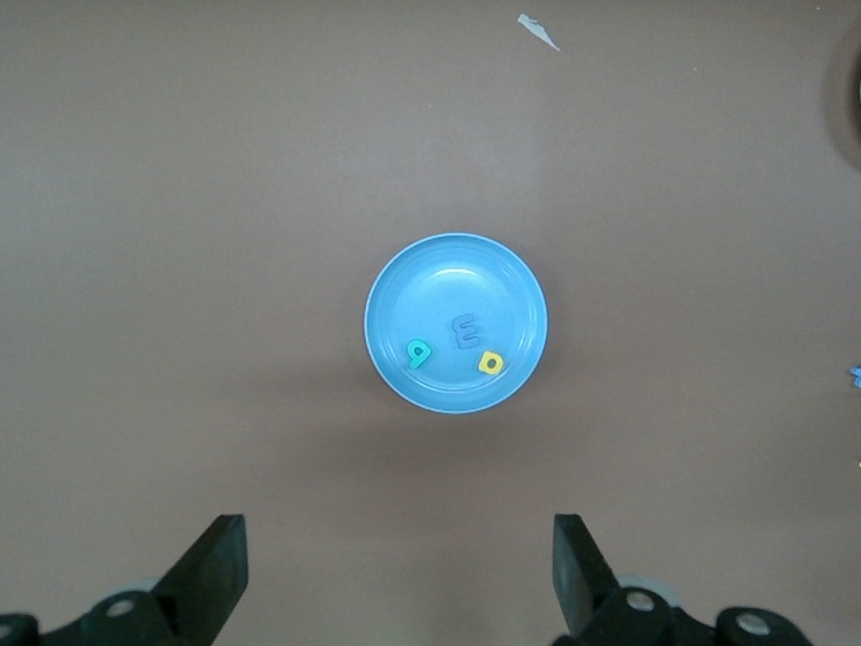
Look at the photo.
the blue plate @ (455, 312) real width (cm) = 19.7
